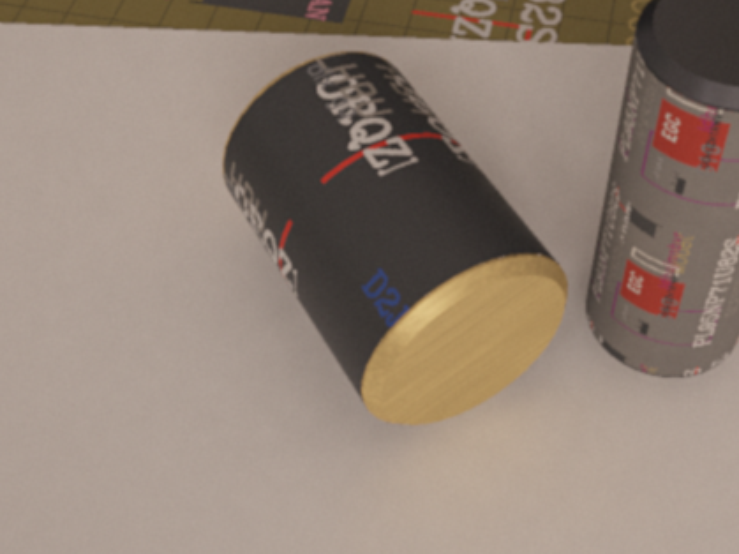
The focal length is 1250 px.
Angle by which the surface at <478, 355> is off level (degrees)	90
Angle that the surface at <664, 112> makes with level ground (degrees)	90
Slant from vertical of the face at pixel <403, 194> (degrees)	86
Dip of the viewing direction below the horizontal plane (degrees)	53
